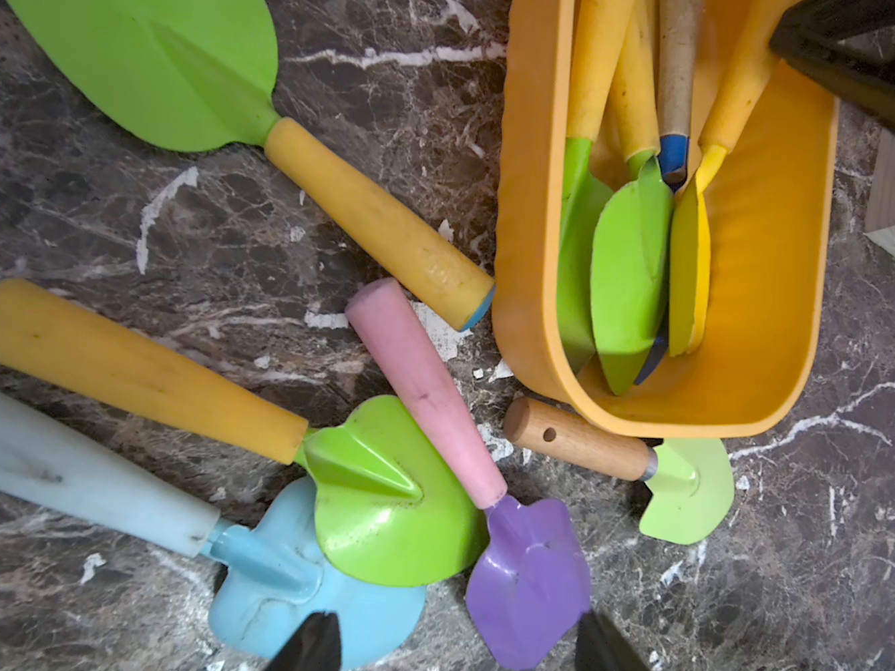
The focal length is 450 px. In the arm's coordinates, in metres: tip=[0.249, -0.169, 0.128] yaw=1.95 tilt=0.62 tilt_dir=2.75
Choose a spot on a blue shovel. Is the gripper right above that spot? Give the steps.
Blue shovel: at (6, 432)
Where the gripper would land: (356, 513)
Offset right in the image ≈ -0.104 m
Offset up in the image ≈ 0.035 m
Image right, in the arm's axes = (cos(yaw), sin(yaw)) = (cos(1.95), sin(1.95)) = (-0.370, 0.929)
Image up, in the arm's axes = (-sin(yaw), cos(yaw)) = (-0.929, -0.370)
Move = offset right × image right + offset up × image up = -0.104 × (-0.370, 0.929) + 0.035 × (-0.929, -0.370) = (0.006, -0.110) m
Goal = tip + move = (0.249, -0.169) + (0.006, -0.110) = (0.255, -0.279) m
Length of the move = √(0.006² + (-0.110)²) = 0.110 m
Lined up (within 0.02 m)? 0.110 ≥ 0.02, so no
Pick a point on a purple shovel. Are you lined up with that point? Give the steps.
Purple shovel: at (531, 575)
Where the gripper would land: (356, 513)
Offset right in the image ≈ 0.082 m
Offset up in the image ≈ -0.039 m
Image right, in the arm's axes = (cos(yaw), sin(yaw)) = (cos(1.95), sin(1.95)) = (-0.370, 0.929)
Image up, in the arm's axes = (-sin(yaw), cos(yaw)) = (-0.929, -0.370)
Move = offset right × image right + offset up × image up = 0.082 × (-0.370, 0.929) + (-0.039) × (-0.929, -0.370) = (0.006, 0.091) m
Goal = tip + move = (0.249, -0.169) + (0.006, 0.091) = (0.255, -0.078) m
Length of the move = √(0.006² + 0.091²) = 0.091 m
Lined up (within 0.02 m)? 0.091 ≥ 0.02, so no
